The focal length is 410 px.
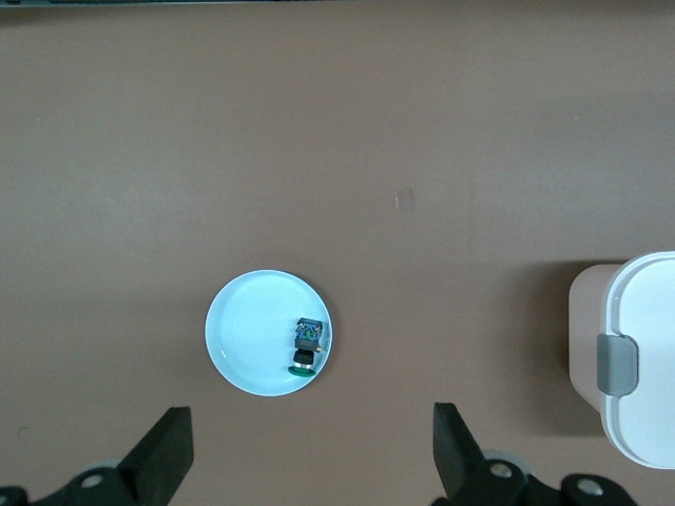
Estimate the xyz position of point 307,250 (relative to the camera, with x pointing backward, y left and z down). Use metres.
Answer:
(-0.595, 0.049, -0.010)

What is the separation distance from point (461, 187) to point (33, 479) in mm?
793

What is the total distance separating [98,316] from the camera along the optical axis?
2.026ft

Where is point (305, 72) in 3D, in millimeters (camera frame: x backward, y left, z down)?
(-583, 51, -266)

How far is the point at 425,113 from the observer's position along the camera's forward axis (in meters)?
0.576

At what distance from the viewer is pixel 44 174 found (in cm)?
61.1

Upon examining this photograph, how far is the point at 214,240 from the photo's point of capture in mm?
602

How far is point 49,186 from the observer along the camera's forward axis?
61.2 centimetres

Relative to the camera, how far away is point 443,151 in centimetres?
57.8

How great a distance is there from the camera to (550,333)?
0.582 metres

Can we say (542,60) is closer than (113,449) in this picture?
Yes

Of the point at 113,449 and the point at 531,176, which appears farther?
the point at 113,449

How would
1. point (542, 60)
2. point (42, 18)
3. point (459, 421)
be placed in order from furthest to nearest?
point (42, 18) → point (542, 60) → point (459, 421)

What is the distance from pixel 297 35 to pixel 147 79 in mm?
231

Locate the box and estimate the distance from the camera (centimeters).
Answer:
[643,359], 42.4 centimeters

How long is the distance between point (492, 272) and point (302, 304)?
27.6 cm

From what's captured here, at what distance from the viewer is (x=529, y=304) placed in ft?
1.908

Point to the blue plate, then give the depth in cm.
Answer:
(248,332), 60.2 cm

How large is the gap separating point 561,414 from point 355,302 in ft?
1.114
